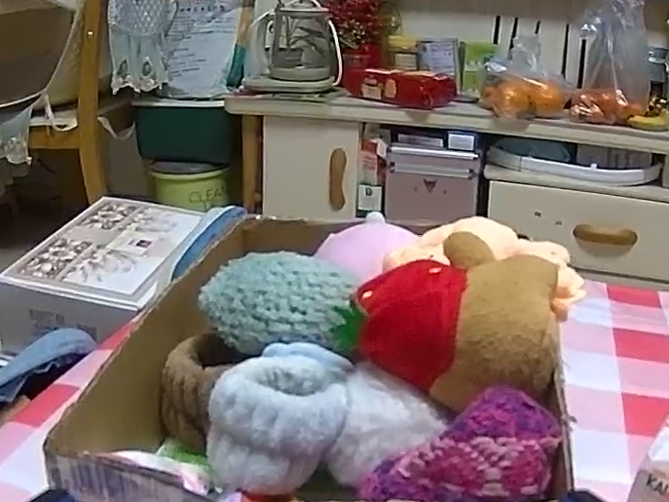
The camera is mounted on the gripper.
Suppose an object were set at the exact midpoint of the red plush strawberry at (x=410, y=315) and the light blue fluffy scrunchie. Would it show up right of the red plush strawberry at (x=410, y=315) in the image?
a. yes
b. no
b
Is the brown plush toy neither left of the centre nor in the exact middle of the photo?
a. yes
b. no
a
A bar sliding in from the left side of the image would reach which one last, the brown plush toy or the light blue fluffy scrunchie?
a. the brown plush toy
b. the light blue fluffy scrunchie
a
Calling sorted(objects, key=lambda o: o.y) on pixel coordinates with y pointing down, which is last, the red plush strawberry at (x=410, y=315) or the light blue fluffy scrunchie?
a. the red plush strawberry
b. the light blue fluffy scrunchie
b
